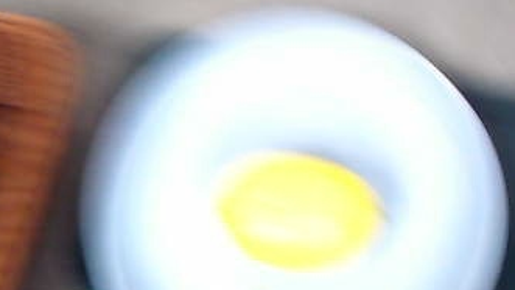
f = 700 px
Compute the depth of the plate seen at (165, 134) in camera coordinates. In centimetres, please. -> The plate seen at (165, 134) sits about 38 cm away.
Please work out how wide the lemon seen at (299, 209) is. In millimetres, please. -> Around 54 mm, I'd say.
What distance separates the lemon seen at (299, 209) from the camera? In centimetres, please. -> About 31 cm.
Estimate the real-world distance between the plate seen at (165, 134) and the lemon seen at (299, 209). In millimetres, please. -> approx 103 mm
